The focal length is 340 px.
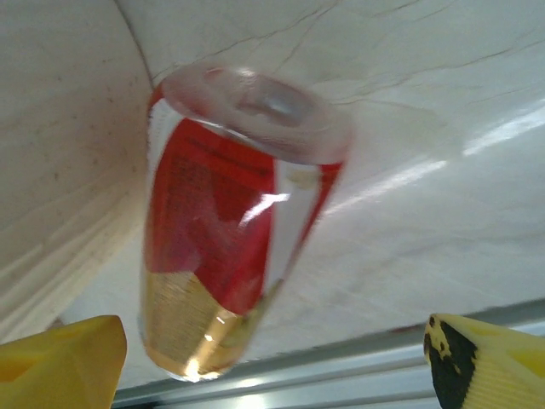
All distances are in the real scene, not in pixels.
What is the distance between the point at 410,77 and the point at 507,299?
11.7 centimetres

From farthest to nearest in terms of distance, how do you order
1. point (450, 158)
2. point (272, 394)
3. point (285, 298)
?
point (272, 394), point (285, 298), point (450, 158)

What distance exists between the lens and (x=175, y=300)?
0.13 meters

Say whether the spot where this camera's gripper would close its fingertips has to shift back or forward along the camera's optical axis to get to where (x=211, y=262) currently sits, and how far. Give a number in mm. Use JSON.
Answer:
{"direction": "forward", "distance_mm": 22}

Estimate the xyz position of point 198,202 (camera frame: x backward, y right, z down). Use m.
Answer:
(-0.104, -0.022, -0.001)

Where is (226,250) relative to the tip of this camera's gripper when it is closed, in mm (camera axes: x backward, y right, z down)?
(-17, -15, -20)

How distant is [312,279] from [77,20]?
0.535 feet

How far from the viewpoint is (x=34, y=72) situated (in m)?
0.11

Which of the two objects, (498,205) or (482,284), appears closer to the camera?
(498,205)

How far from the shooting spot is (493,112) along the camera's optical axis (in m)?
0.12

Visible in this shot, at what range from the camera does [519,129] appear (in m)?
0.12

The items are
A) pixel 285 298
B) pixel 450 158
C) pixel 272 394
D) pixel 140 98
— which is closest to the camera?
pixel 450 158

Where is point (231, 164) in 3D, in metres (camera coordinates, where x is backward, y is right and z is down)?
(-0.094, -0.010, -0.011)

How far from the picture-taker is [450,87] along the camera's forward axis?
0.12 meters

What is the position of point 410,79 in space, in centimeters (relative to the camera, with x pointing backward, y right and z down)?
(-12.6, 5.4, -4.8)

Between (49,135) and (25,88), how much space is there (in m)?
0.02

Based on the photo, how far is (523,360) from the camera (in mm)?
67

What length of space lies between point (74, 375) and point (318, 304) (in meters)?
0.15

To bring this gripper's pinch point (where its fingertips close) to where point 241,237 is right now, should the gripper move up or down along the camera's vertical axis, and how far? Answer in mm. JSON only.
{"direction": "up", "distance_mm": 25}

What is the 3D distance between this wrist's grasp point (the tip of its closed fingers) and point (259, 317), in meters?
0.05

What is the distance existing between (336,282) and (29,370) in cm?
15.0

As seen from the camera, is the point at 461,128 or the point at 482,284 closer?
the point at 461,128

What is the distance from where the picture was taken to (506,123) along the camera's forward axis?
12.4 cm

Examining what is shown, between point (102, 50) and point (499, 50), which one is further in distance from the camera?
point (102, 50)

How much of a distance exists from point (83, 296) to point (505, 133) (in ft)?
1.01

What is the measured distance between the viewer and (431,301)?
0.17 meters

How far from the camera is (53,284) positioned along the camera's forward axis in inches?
5.10
